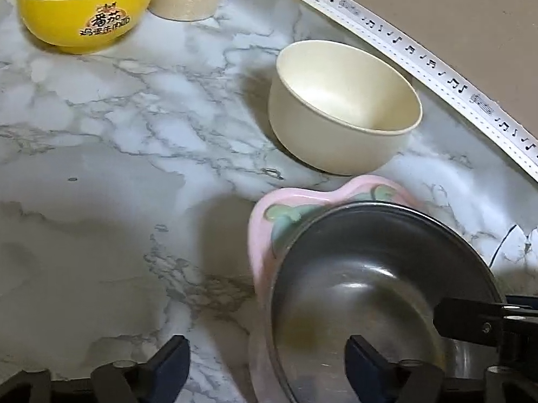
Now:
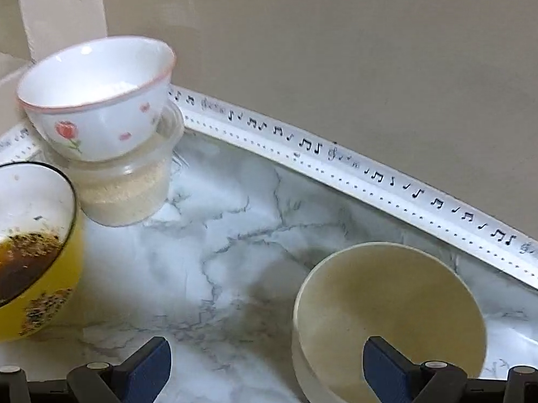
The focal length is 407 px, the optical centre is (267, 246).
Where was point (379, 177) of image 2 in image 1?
[371, 24]
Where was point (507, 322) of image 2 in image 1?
[452, 166]
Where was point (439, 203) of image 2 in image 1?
[411, 49]
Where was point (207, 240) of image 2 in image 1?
[233, 41]
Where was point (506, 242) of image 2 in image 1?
[459, 90]
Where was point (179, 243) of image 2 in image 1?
[212, 37]
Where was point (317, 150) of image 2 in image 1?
out of view
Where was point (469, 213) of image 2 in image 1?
[433, 61]
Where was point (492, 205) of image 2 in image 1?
[451, 57]
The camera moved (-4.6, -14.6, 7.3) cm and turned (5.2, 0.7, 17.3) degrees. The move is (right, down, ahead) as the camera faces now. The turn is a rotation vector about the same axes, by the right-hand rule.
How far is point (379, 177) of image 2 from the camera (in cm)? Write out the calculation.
Same point in image 1: (371, 24)
Lens distortion: too large to triangulate
Estimated depth ≈ 27.3 cm
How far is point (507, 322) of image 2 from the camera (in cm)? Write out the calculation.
Same point in image 1: (452, 166)
Lens distortion: too large to triangulate
Estimated depth ≈ 26.9 cm
